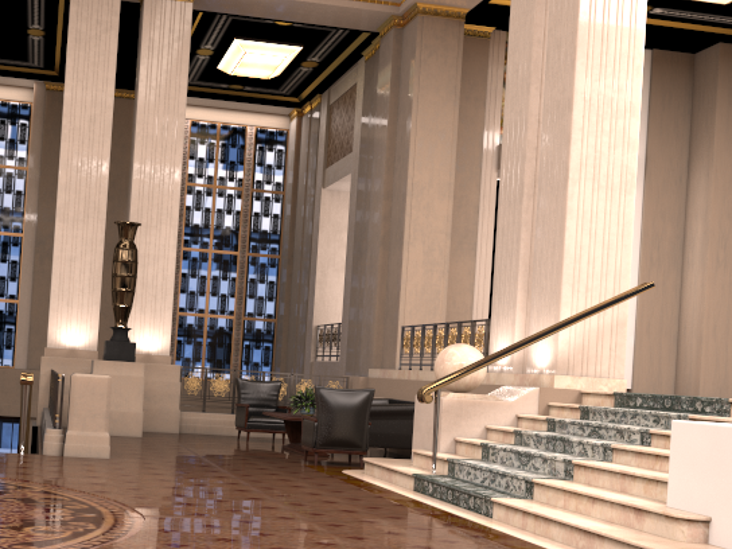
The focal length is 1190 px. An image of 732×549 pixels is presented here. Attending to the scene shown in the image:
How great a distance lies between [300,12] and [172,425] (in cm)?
648

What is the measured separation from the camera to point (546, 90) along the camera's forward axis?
12227 millimetres

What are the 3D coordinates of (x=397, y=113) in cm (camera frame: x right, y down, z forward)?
(45, -238, 1795)

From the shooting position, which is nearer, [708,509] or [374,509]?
[708,509]

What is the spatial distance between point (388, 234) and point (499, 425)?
6981 mm

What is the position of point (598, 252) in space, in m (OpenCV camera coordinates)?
(2.20, -0.20, 11.57)

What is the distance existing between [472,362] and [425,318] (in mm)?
5799

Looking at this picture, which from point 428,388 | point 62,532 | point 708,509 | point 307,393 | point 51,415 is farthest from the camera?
point 307,393

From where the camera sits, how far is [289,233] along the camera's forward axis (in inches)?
955

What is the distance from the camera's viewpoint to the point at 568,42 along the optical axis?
1183 cm

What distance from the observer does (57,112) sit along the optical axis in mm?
23176

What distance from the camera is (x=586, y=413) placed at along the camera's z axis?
416 inches

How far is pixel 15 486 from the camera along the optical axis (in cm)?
835

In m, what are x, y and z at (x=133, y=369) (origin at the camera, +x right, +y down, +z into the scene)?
(-2.99, 1.22, 15.05)

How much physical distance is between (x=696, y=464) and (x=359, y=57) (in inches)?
568

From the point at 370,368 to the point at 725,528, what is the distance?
37.0 ft

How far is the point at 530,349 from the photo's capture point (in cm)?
1200

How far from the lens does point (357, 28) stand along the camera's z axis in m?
18.7

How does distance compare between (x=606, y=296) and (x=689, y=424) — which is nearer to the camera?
(x=689, y=424)

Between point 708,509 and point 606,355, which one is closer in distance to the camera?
point 708,509

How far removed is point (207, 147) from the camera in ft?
80.6

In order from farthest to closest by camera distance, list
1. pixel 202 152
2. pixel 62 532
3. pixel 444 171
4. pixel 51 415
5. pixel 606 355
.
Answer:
pixel 202 152 → pixel 444 171 → pixel 51 415 → pixel 606 355 → pixel 62 532

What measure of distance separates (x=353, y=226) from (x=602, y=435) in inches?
426
